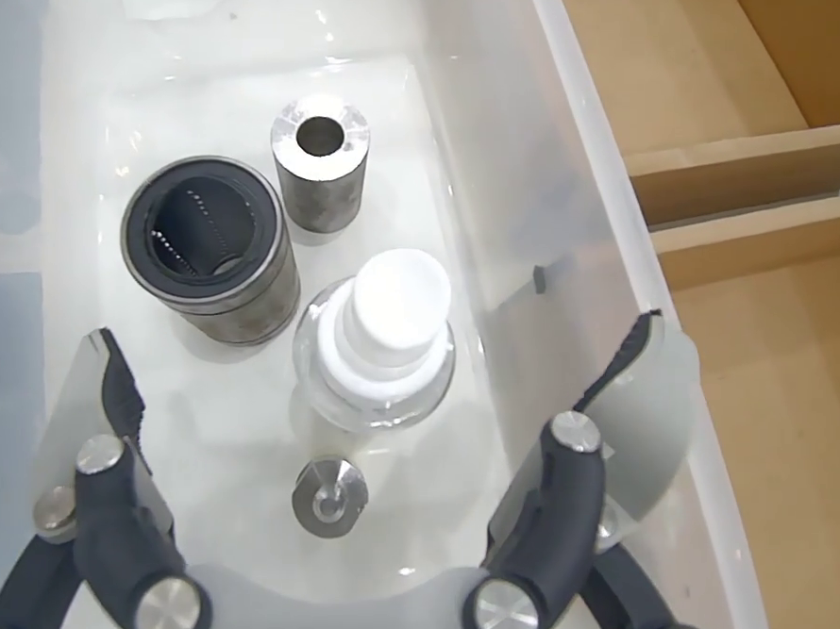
[request] To tow the black-lined cylindrical bearing toward the nearer side edge of the picture, do you pull it right?
[reply] no
[request] Would the bin at (581, 107) be on the left or right hand side of a person looking over the camera's shoulder?
[reply] right
